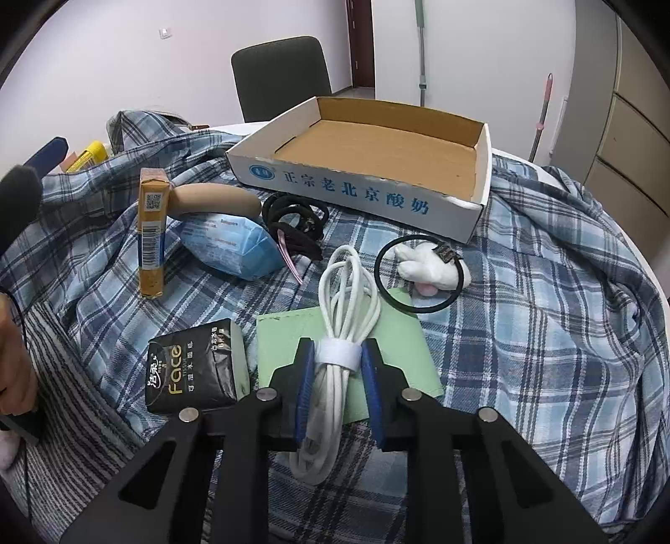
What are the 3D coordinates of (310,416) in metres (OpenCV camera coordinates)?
(-0.010, 0.061, 0.103)

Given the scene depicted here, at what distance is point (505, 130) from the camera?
34.47 inches

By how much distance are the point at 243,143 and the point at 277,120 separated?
0.061 meters

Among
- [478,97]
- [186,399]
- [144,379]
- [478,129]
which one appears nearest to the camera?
[186,399]

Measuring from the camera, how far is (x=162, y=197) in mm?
130

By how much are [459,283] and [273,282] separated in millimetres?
120

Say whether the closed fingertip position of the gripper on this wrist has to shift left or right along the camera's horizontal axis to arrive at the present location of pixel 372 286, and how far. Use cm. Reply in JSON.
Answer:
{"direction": "right", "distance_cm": 2.0}

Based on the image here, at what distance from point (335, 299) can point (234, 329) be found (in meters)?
0.058

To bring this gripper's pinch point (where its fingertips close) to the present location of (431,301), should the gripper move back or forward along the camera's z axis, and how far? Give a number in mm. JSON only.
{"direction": "forward", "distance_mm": 25}

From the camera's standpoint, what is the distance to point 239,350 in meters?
0.128

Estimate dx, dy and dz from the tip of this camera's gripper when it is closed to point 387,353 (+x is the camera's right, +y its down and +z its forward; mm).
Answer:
(27, 2, 1)

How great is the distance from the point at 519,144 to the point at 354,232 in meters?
1.283

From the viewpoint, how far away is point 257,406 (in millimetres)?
71

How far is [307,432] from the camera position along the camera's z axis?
0.329ft

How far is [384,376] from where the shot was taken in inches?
3.58

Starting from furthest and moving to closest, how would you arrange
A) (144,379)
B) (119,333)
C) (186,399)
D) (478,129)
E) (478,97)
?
1. (478,97)
2. (478,129)
3. (119,333)
4. (144,379)
5. (186,399)

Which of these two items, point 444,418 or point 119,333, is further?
point 119,333

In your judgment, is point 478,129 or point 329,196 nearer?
point 329,196

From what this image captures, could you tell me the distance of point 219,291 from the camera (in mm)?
171

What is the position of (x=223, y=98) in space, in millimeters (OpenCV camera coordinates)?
(-881, -1453, 1540)

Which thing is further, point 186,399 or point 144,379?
point 144,379

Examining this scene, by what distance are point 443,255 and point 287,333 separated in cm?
10.4

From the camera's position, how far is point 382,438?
0.065 metres

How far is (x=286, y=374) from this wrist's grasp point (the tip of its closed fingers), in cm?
4.2

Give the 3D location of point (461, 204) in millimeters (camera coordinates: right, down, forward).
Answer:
(85, -50, 152)

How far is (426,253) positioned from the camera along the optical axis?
149 millimetres

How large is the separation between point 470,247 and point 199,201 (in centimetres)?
19.8
